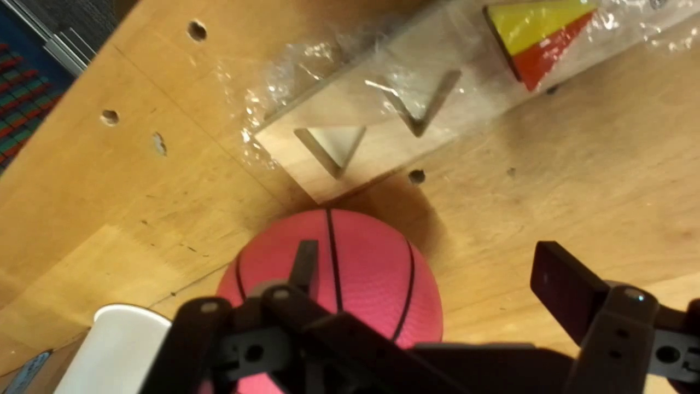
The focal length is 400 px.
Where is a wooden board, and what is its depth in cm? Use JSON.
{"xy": [445, 45], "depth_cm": 16.0}
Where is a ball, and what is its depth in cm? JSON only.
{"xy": [378, 285], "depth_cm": 18.1}
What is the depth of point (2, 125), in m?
0.914
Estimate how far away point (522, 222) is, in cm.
23.0
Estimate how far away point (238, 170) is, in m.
0.237
